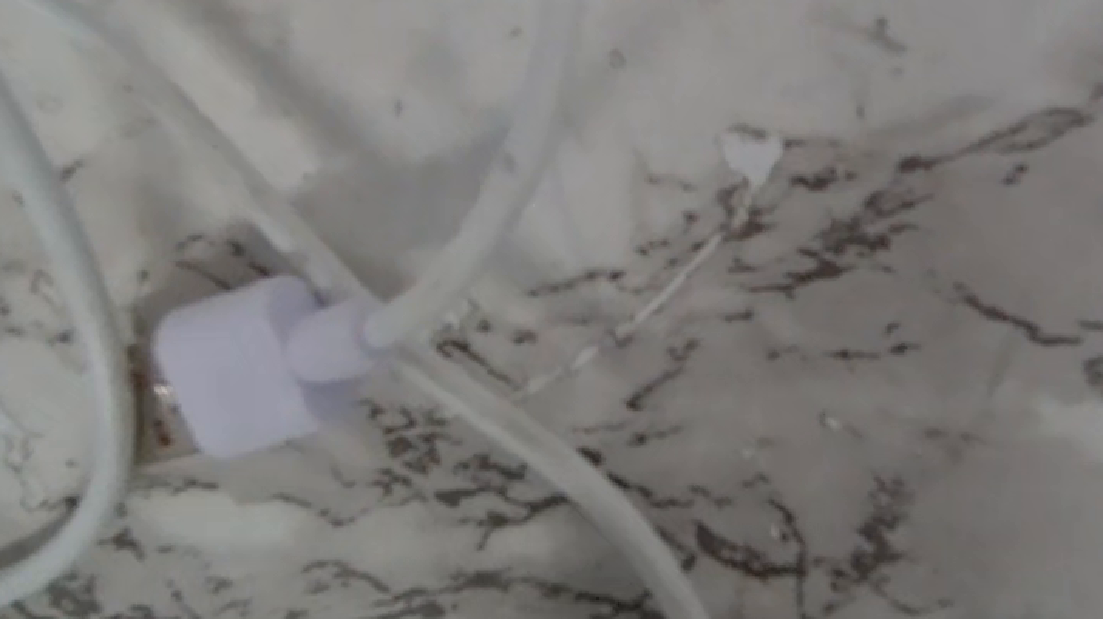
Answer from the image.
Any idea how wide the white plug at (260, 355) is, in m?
0.021

